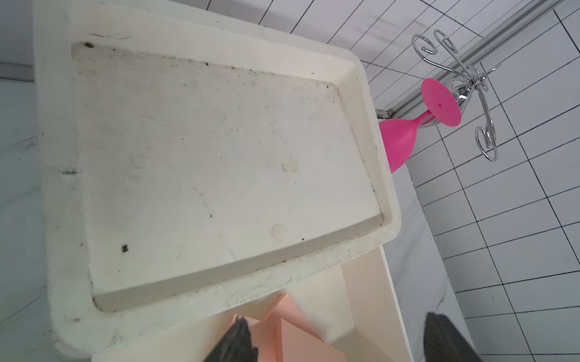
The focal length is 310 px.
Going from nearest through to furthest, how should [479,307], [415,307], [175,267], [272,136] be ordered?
[175,267] → [272,136] → [415,307] → [479,307]

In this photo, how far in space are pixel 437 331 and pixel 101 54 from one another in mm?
246

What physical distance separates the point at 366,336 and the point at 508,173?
0.53 meters

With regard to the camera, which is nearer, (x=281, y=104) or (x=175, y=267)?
(x=175, y=267)

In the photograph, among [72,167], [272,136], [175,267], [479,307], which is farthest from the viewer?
[479,307]

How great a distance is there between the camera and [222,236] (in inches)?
8.72

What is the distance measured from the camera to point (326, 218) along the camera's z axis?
0.897 ft

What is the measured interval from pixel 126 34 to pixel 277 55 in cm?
11.7

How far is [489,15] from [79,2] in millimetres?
679

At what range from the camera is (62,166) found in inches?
6.74

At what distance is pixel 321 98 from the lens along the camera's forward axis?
32.6 centimetres

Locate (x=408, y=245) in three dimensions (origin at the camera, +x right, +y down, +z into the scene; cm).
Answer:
(26.6, 13.5, 66.8)

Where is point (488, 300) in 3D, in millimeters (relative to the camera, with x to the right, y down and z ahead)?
(469, 264, 689)

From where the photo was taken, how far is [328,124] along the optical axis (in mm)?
317

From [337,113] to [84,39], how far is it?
0.723 feet

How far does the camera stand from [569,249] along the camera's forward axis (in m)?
0.55

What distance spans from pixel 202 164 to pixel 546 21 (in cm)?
72.3

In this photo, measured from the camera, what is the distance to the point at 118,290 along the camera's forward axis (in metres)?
0.18

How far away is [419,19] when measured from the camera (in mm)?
527

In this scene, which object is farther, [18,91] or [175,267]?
[18,91]

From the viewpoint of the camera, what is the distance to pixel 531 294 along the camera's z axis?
61.3cm

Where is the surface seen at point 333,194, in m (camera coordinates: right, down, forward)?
(0.043, 0.011, 0.287)
